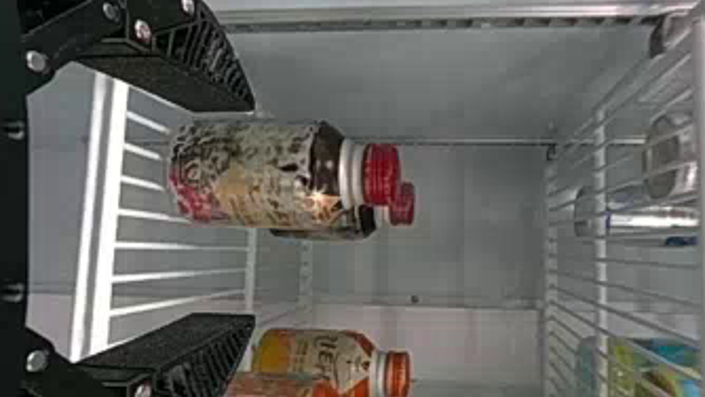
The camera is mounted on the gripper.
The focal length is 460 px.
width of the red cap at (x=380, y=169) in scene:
2.1 cm.
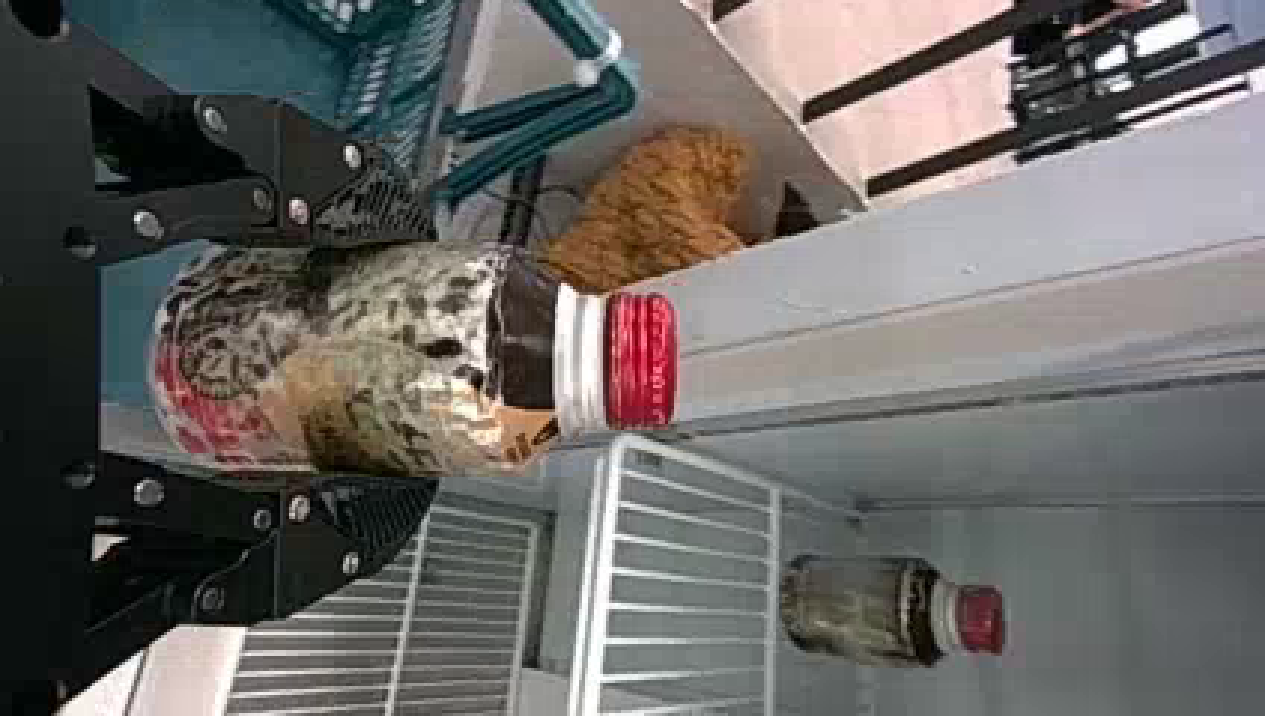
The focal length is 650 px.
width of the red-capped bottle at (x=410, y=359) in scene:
5.4 cm.
